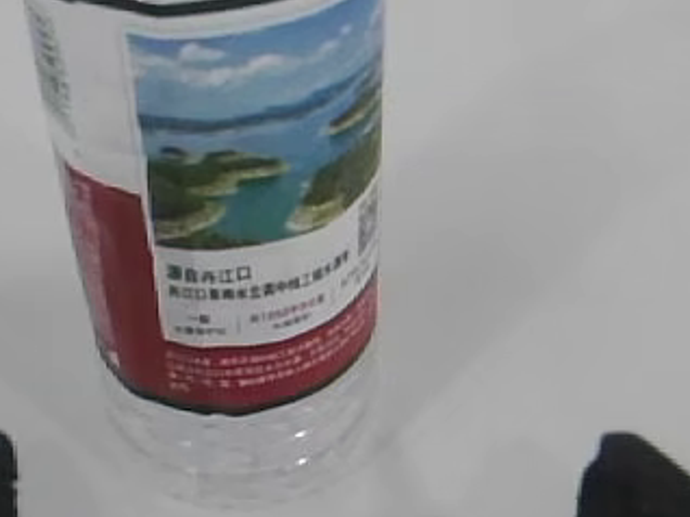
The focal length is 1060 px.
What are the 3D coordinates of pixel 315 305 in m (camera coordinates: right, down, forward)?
(-0.006, 0.009, 0.199)

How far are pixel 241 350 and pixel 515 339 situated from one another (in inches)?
3.95

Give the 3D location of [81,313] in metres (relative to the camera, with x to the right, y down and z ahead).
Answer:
(-0.071, 0.015, 0.283)

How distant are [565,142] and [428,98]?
0.049 metres

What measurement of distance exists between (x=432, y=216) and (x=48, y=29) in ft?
0.554

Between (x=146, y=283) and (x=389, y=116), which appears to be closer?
(x=146, y=283)

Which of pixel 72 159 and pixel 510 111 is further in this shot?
pixel 510 111

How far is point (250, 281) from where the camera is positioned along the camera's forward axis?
0.189 metres

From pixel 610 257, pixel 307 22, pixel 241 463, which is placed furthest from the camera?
pixel 610 257

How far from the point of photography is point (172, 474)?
0.745ft

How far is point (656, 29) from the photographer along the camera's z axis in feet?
1.314

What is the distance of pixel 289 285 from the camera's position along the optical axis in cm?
19.2

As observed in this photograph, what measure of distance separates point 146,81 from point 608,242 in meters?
0.181

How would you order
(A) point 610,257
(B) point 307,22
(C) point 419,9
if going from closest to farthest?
(B) point 307,22 → (A) point 610,257 → (C) point 419,9

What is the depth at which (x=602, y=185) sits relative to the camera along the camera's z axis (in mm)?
328

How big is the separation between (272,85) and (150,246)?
39 mm

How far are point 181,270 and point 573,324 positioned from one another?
0.131 metres

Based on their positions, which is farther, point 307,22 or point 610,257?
point 610,257

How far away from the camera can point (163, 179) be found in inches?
6.86

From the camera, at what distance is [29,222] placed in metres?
0.312

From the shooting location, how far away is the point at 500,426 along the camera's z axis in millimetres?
255

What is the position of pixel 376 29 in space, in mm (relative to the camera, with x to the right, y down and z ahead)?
(5, -38, 178)

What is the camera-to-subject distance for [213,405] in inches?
8.18
